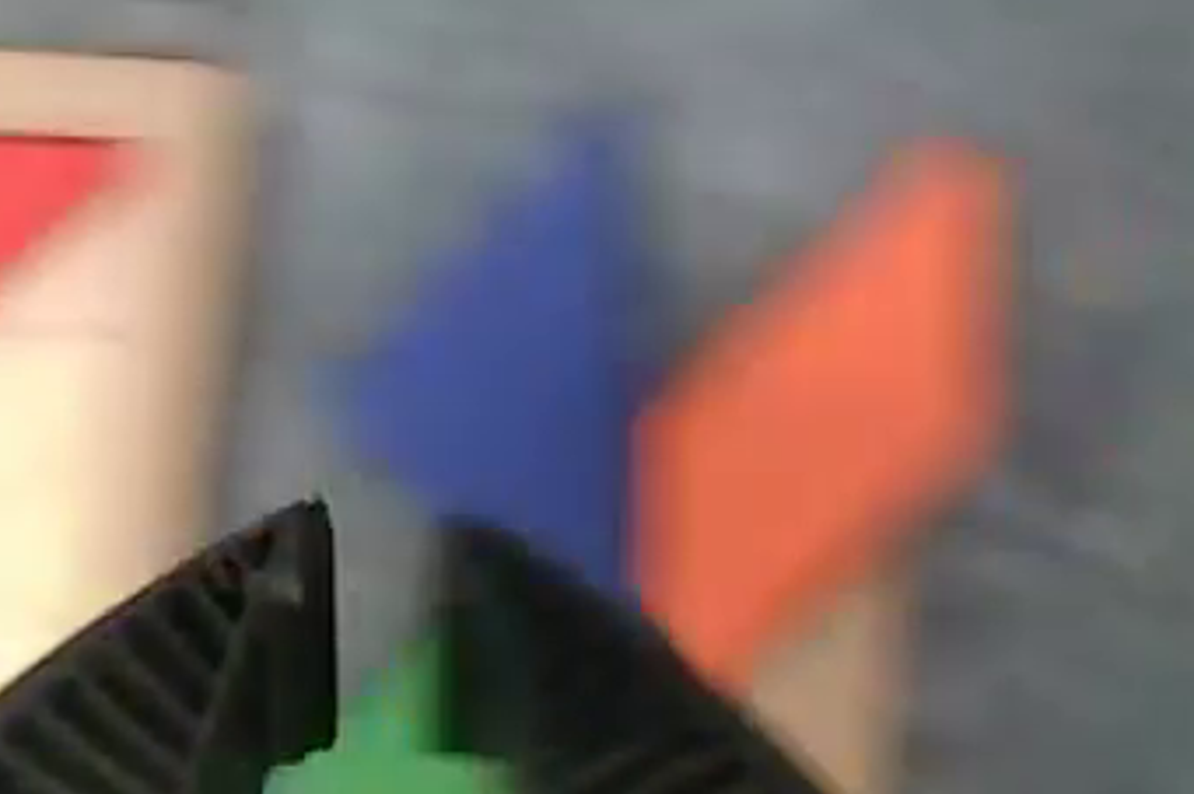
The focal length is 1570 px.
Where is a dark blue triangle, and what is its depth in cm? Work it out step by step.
Pixel: (505, 358)
Endpoints: (395, 318), (648, 358)
Span in pixels = √((648 - 395)² + (358 - 318)²) = 256 px
Physical span ≈ 3.0 cm
Depth = focal length × physical span / span in pixels = 1570 × 3.0 / 256 = 18.4 cm
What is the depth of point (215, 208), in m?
0.181
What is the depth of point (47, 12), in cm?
19.0
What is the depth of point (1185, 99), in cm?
19.1
